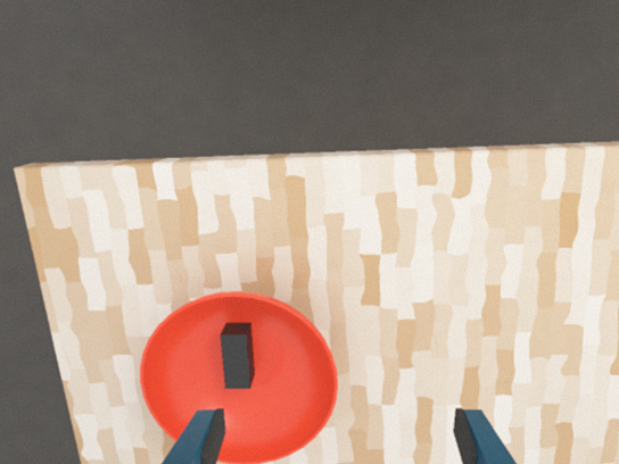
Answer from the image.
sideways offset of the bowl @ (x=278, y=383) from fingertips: left 6.6 cm
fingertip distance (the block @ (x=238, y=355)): 34.2 cm
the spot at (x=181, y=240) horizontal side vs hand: left
